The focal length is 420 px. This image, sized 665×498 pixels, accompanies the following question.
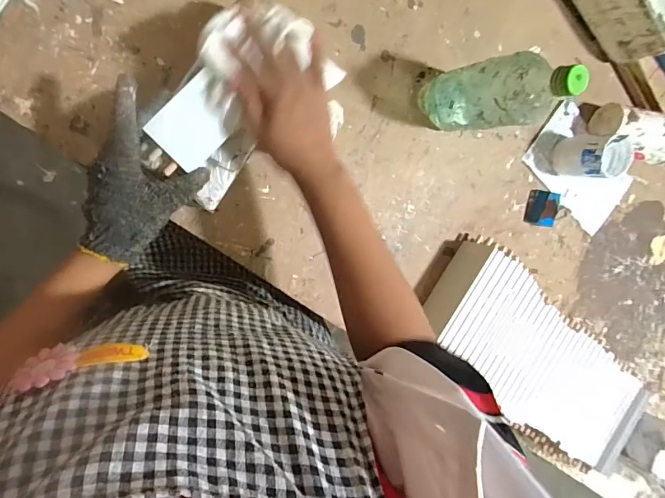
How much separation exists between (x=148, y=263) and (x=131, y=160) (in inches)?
8.14

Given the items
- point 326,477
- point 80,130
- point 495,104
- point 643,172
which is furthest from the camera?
point 643,172

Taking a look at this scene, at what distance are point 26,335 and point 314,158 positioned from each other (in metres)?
0.309

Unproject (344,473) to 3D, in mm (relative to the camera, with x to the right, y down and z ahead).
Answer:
(6, 120, 228)

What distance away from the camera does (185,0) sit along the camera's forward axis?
1.537ft

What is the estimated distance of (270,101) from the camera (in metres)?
0.412

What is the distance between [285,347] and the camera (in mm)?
308

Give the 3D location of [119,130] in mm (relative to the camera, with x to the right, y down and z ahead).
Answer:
(-196, -109, 373)

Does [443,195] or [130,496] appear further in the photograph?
[443,195]

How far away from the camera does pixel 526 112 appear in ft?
1.657

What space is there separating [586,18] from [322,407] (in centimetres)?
75.5

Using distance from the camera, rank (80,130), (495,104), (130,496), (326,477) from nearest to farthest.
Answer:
(130,496) < (326,477) < (80,130) < (495,104)

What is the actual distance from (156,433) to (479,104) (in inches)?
19.58

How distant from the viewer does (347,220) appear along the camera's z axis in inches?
17.09

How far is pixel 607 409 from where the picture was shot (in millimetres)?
852

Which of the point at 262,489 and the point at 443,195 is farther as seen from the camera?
the point at 443,195

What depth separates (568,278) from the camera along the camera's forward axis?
834 millimetres

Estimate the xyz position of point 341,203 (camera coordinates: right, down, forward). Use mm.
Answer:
(8, -46, 433)

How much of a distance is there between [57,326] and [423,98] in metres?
0.538

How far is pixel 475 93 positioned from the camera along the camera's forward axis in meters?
0.531

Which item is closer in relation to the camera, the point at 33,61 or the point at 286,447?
the point at 286,447

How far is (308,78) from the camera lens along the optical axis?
444 mm

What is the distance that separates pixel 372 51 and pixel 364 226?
0.286 metres
